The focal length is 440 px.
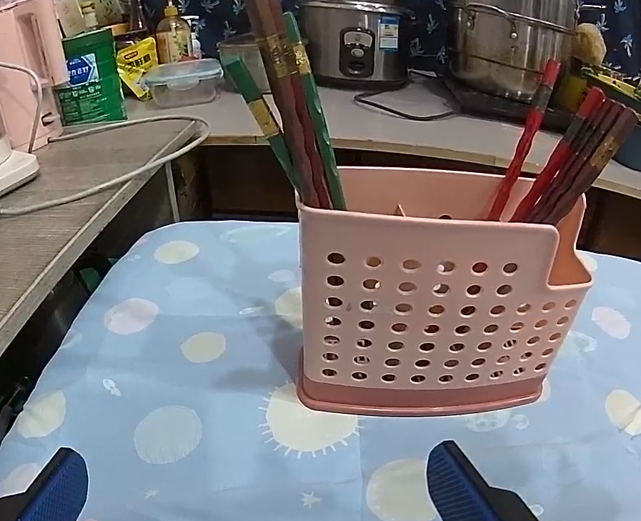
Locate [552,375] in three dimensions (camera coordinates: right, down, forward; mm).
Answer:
(190, 84, 310)

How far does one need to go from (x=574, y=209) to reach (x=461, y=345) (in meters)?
0.122

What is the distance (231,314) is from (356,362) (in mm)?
137

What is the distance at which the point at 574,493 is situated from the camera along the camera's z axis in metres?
0.224

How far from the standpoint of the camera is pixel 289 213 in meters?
0.835

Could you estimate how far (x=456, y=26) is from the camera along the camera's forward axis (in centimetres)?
77.1

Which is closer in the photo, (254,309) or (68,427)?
(68,427)

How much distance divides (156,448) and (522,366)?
248mm

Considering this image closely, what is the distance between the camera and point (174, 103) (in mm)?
772

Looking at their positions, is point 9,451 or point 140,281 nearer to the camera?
point 9,451

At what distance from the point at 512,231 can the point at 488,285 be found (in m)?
0.034

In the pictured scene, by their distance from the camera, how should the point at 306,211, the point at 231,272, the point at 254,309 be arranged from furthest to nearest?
the point at 231,272 → the point at 254,309 → the point at 306,211

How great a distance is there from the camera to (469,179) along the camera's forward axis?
0.850ft

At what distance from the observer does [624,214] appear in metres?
0.742

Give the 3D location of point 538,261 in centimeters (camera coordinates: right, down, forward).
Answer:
(11.9, -0.3, 21.8)

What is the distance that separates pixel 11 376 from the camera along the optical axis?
434 millimetres

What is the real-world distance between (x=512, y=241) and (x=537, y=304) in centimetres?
5.3

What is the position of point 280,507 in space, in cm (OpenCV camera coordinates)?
(-1.9, 14.0, 22.1)

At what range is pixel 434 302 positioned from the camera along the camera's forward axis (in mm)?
232

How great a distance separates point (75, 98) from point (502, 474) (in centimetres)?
76.4

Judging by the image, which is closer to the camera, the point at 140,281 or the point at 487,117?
the point at 140,281

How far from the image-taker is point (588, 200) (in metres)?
0.765

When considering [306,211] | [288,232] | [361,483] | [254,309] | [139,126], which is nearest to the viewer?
[306,211]
